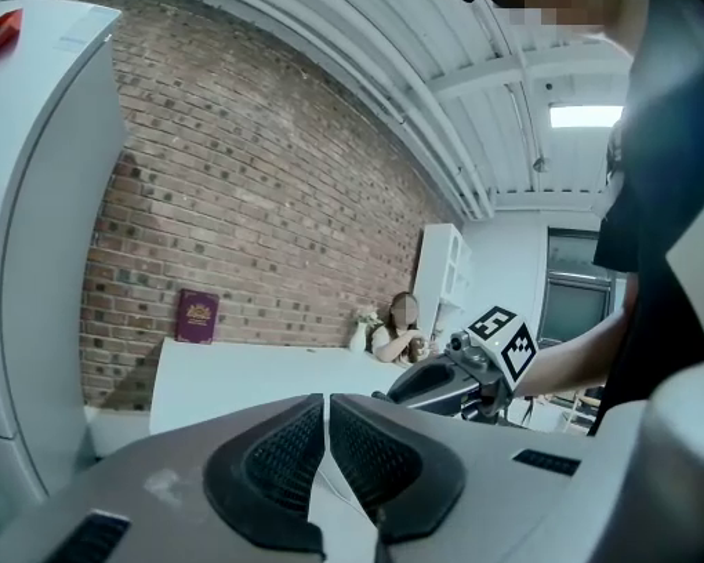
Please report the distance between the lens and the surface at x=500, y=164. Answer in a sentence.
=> The distance between the lens and the surface at x=500, y=164 is 2.078 meters.
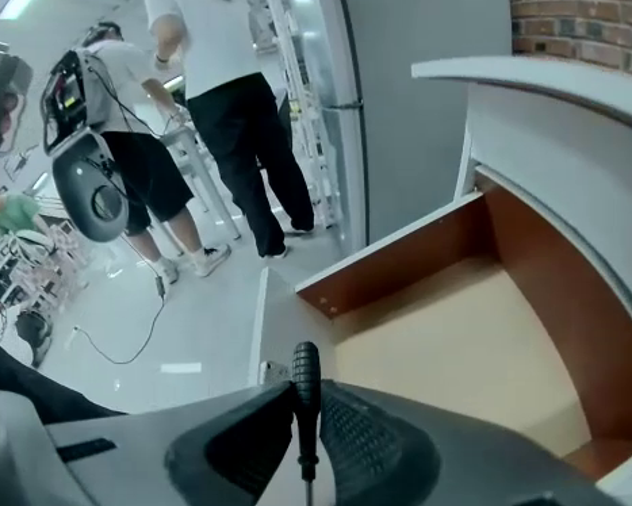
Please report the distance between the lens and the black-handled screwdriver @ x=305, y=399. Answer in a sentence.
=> The distance between the lens and the black-handled screwdriver @ x=305, y=399 is 0.099 meters.
